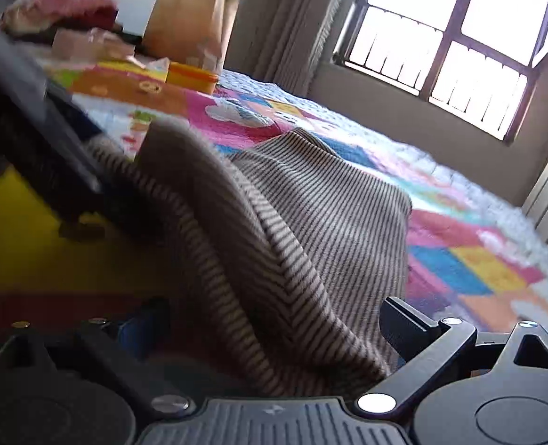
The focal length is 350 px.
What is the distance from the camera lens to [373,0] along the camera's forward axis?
214.6 cm

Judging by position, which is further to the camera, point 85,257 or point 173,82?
point 173,82

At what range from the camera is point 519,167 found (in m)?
1.83

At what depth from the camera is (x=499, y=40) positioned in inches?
70.02

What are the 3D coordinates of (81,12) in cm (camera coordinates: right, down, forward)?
(-74.5, -81.0, 103.0)

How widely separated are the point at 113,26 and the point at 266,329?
1.49 m

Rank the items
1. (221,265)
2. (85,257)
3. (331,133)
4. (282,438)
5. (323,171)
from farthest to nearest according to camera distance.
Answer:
(331,133), (323,171), (85,257), (221,265), (282,438)

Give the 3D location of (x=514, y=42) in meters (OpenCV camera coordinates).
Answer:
(1.623, -1.213, 1.725)

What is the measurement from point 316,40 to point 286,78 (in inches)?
13.85

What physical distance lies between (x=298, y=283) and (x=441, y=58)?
2459 mm

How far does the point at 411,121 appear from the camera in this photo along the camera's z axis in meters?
2.14

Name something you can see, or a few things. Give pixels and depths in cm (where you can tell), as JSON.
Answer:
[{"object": "brown paper bag", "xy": [189, 21], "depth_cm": 114.7}, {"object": "window", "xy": [457, 21]}, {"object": "garment", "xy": [316, 219], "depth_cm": 26.3}]

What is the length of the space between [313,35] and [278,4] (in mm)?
402

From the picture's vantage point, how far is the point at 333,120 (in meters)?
1.25

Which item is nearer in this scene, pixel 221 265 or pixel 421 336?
pixel 421 336

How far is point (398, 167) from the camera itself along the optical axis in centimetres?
80.6

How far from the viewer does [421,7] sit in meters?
1.99

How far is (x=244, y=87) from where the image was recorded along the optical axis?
49.23 inches
